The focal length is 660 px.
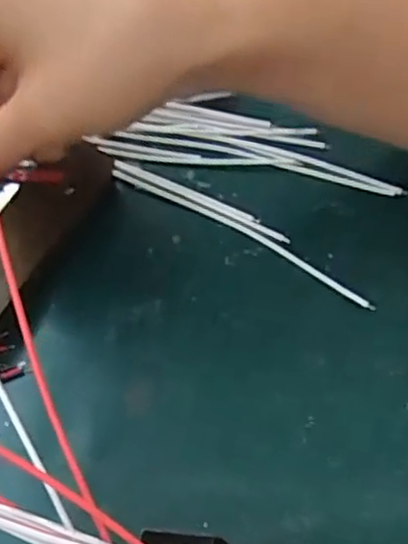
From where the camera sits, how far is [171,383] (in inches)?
10.61

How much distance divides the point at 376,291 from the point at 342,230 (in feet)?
0.120

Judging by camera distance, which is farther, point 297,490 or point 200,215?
point 200,215

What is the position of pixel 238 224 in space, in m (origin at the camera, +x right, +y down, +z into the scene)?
(0.015, -0.020, 0.318)

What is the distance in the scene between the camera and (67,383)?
0.264 metres

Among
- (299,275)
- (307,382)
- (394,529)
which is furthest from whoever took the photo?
(299,275)

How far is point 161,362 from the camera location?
0.905 feet

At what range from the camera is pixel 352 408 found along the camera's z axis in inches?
10.61

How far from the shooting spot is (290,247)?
1.024 feet

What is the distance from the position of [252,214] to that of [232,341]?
6.5cm

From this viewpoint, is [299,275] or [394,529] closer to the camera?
[394,529]

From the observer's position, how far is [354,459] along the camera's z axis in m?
0.255

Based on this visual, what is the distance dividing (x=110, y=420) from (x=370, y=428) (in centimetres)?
10.1

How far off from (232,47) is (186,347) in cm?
11.4

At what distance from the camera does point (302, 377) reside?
0.909 feet

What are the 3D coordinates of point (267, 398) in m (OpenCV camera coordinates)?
(0.025, 0.052, 0.270)

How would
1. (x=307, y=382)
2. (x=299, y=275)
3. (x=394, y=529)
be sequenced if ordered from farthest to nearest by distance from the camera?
(x=299, y=275) → (x=307, y=382) → (x=394, y=529)

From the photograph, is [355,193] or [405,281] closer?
[405,281]

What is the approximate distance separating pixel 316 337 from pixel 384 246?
0.057 metres

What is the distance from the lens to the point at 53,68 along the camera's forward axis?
0.775 feet

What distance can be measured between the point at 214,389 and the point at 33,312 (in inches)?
3.43

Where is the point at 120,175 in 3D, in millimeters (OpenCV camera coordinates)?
(-41, -45, 329)

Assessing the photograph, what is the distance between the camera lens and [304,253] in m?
0.310
